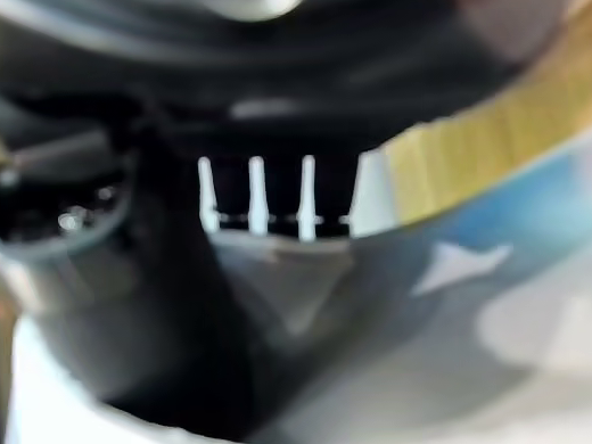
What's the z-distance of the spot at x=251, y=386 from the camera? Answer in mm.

89

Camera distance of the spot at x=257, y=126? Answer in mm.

61

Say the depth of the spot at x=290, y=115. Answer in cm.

5.8

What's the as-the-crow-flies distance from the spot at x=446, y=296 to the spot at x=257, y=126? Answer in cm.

8.6

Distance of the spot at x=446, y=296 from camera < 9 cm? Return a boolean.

false

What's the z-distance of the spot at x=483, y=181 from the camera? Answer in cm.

24.0

